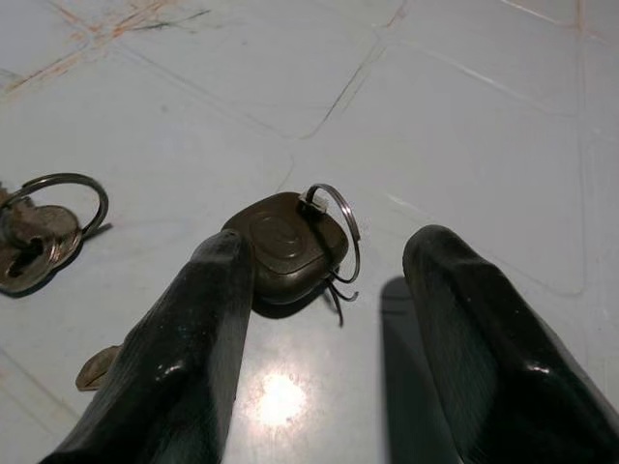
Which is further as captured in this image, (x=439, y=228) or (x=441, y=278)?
(x=439, y=228)

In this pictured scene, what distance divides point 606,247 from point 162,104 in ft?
0.56

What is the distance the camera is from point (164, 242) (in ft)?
0.37

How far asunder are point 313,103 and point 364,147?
0.099 feet

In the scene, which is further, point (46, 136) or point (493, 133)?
point (493, 133)

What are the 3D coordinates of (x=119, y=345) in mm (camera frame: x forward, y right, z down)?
(94, -45, 28)

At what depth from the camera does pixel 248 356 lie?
99 mm

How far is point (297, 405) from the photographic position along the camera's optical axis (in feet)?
0.30

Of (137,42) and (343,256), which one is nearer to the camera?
(343,256)

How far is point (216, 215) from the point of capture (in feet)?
0.40

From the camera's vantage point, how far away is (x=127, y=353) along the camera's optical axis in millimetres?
63

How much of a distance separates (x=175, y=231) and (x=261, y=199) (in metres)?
0.03

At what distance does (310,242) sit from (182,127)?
0.07 metres

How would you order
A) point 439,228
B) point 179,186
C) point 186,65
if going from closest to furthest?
point 439,228, point 179,186, point 186,65

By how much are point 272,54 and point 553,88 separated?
0.471ft

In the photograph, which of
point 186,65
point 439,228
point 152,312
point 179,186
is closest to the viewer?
point 152,312

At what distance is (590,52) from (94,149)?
0.27 meters

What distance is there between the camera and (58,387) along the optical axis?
8.8cm

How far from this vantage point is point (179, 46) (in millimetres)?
171

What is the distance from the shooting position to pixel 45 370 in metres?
0.09

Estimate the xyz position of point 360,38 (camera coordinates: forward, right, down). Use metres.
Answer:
(0.198, 0.027, -0.096)

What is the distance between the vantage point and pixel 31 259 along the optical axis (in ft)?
0.34

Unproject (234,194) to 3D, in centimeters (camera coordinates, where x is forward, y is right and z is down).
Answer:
(12.6, -2.3, -1.1)
